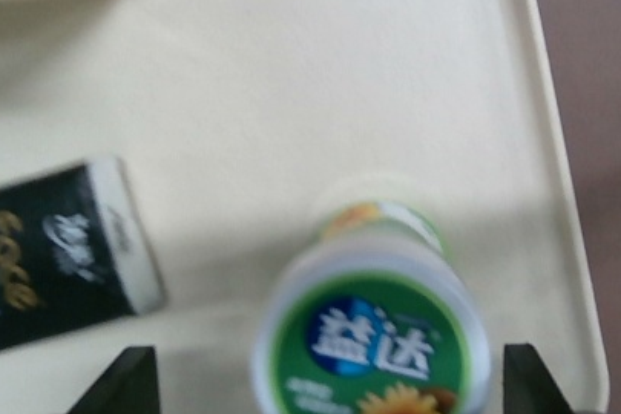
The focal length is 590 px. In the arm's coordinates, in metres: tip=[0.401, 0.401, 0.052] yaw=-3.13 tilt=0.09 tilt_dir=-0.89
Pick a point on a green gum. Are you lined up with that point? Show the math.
Green gum: at (370, 354)
Going straight down, the gripper lands at: (336, 351)
Gap right in the picture ≈ 0.010 m
Gap up in the picture ≈ 0.010 m
Picture right, in the arm's axes = (cos(yaw), sin(yaw)) = (cos(-3.13), sin(-3.13)) = (-1.000, -0.012)
Picture up, in the arm's axes = (-sin(yaw), cos(yaw)) = (0.012, -1.000)
Move = gap right × picture right + gap up × picture up = 0.010 × (-1.000, -0.012) + 0.010 × (0.012, -1.000) = (-0.010, -0.010) m
New position = tip + move = (0.401, 0.401) + (-0.010, -0.010) = (0.391, 0.391) m
Length of the move = √((-0.010)² + (-0.010)²) = 0.014 m
Lined up (within 0.02 m)? 0.014 < 0.02, so yes
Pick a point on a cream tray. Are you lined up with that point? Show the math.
Cream tray: at (382, 9)
Going straight down, the gripper lands at: (336, 351)
Gap right in the picture ≈ 0.011 m
Gap up in the picture ≈ 0.099 m
Picture right, in the arm's axes = (cos(yaw), sin(yaw)) = (cos(-3.13), sin(-3.13)) = (-1.000, -0.012)
Picture up, in the arm's axes = (-sin(yaw), cos(yaw)) = (0.012, -1.000)
Move = gap right × picture right + gap up × picture up = 0.011 × (-1.000, -0.012) + 0.099 × (0.012, -1.000) = (-0.010, -0.099) m
New position = tip + move = (0.401, 0.401) + (-0.010, -0.099) = (0.391, 0.302) m
Length of the move = √((-0.010)² + (-0.099)²) = 0.100 m
Lined up (within 0.02 m)? 0.100 ≥ 0.02, so no
